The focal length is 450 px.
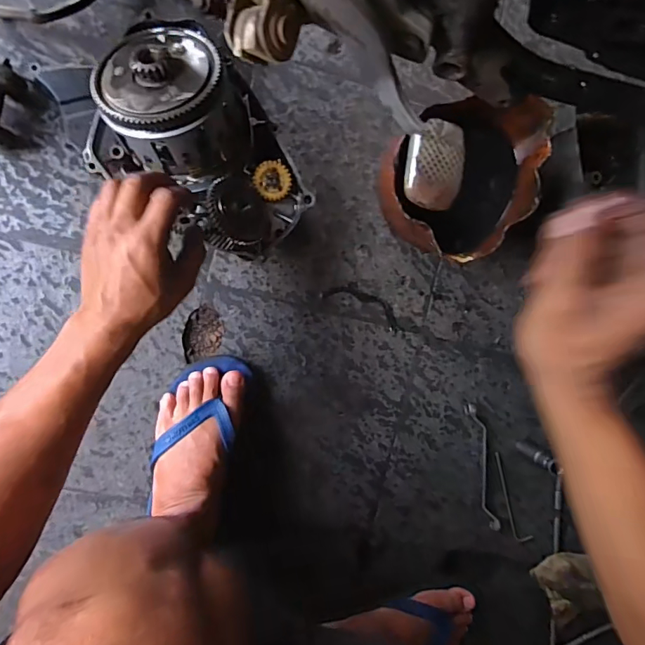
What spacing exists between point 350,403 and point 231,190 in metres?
0.318

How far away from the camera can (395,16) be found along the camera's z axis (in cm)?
23.9

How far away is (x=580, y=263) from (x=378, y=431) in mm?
418

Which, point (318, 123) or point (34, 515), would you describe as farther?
point (318, 123)

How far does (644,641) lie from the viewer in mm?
303

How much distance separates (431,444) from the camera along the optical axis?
639 millimetres

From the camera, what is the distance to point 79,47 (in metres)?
0.542

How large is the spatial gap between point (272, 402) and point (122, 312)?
28.1 centimetres

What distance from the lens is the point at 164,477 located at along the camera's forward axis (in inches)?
21.42

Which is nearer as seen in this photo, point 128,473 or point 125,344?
point 125,344

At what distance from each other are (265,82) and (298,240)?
0.656ft

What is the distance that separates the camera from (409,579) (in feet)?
2.106

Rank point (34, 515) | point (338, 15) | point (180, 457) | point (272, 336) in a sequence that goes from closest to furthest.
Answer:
point (338, 15), point (34, 515), point (180, 457), point (272, 336)

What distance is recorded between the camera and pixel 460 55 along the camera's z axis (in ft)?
0.902

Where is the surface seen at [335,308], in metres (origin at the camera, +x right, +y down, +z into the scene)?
(0.017, -0.019, 0.604)

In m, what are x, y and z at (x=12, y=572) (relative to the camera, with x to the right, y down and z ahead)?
(-0.226, 0.182, 0.330)

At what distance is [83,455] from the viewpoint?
0.578m

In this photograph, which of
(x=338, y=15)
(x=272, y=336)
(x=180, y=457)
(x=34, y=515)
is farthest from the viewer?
(x=272, y=336)

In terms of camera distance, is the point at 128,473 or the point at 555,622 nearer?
the point at 128,473

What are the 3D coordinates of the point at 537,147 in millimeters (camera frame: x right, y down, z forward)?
(259, -211, 544)

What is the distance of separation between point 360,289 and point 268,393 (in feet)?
0.612

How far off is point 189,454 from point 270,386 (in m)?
0.133

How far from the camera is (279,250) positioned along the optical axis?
58.9cm
